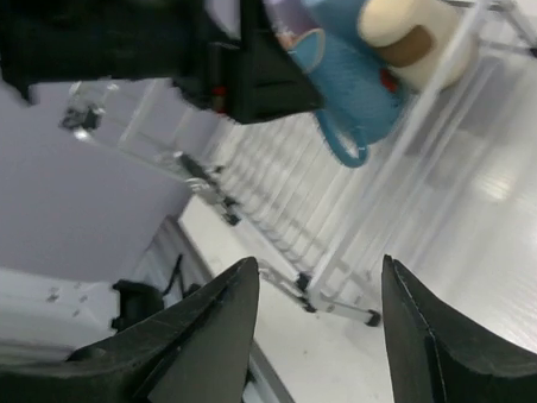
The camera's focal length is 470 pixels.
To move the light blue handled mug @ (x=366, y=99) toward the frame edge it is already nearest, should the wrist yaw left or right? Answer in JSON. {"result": "left"}
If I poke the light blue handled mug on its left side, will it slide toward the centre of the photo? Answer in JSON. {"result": "no"}
